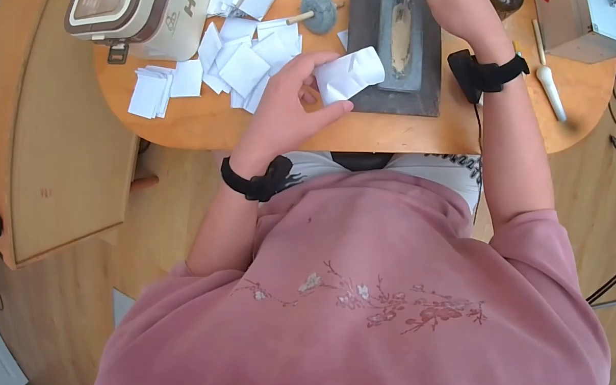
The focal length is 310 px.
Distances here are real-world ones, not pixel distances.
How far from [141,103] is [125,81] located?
66 millimetres

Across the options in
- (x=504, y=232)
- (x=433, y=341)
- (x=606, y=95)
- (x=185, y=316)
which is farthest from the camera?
(x=606, y=95)

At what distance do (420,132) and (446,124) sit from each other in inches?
2.00

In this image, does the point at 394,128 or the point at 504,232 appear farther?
the point at 394,128

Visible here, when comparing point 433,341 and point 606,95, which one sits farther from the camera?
point 606,95

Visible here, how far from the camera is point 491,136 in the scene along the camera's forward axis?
0.332 meters

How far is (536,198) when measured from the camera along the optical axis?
0.314 meters

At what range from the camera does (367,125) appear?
48.0cm

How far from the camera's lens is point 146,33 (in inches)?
13.58

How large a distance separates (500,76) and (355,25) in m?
0.236

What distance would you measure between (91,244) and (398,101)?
5.102 feet

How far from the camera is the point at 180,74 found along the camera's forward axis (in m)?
0.497

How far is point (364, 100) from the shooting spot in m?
0.437

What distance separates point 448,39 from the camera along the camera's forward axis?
0.406m

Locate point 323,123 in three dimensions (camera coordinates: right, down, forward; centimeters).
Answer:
(1.9, -8.4, 37.5)

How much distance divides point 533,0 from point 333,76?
444 mm

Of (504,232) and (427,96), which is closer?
(504,232)

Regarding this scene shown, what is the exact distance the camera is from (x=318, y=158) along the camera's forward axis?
2.155 ft

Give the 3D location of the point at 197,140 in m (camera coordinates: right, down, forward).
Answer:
(-0.199, -0.088, 0.529)

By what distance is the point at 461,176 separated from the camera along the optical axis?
554 mm

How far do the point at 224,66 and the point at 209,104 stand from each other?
0.073 meters

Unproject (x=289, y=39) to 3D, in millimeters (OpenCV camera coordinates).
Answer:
(-35, -241, 455)

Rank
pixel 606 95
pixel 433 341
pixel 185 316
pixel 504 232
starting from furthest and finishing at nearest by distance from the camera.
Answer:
pixel 606 95
pixel 504 232
pixel 185 316
pixel 433 341
